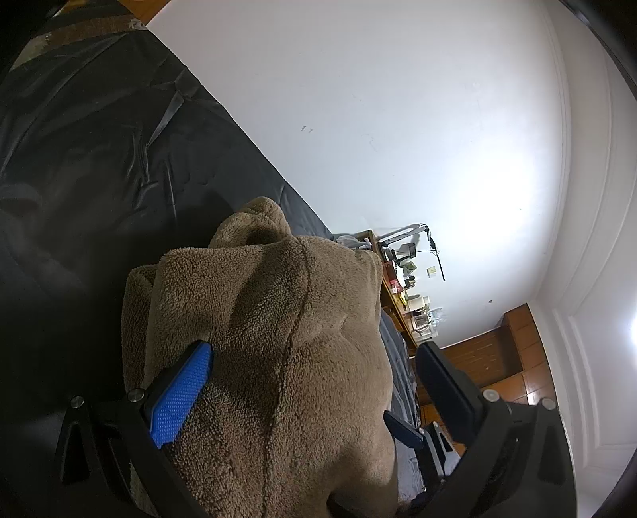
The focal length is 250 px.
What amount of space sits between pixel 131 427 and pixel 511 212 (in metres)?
2.660

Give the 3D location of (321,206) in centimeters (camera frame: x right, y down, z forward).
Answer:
(4.9, -48.6, 179.8)

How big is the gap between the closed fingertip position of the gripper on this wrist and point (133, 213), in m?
0.158

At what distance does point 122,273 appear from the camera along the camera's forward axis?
12.7 cm

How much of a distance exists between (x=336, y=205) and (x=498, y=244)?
180.8 cm

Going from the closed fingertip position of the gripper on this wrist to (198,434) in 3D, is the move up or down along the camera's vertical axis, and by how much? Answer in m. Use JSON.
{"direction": "down", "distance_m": 0.035}

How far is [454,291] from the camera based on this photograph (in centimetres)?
265.6

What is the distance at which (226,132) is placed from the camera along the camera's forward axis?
29.0cm

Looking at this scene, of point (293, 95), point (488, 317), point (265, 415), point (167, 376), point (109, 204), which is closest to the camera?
point (167, 376)

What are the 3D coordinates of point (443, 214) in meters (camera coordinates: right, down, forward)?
(1.080, -0.477, 1.836)

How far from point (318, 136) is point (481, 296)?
113.25 inches

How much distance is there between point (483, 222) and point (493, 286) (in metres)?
1.244

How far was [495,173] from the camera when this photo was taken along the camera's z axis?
148.4 cm

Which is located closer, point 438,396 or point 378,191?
point 438,396

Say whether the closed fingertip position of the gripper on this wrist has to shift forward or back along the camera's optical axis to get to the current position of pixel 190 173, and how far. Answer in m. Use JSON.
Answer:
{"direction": "forward", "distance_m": 0.080}

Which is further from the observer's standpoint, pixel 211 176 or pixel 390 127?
pixel 390 127

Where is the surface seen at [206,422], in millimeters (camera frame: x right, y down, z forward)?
(-47, 66, 85)

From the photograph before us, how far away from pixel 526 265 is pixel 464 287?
3.325 feet

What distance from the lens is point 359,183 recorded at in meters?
1.657

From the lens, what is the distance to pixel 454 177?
1.564 m

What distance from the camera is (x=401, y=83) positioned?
1.082 metres

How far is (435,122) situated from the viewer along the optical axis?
1.258 metres

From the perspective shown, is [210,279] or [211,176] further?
[211,176]

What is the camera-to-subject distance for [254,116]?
4.076 ft

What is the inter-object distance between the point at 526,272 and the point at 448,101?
2623 millimetres

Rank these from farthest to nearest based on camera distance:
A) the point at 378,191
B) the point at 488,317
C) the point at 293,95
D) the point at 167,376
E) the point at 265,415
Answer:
1. the point at 488,317
2. the point at 378,191
3. the point at 293,95
4. the point at 265,415
5. the point at 167,376

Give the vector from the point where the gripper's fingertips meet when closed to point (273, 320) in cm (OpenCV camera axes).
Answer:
(-2.0, -1.1, -1.2)
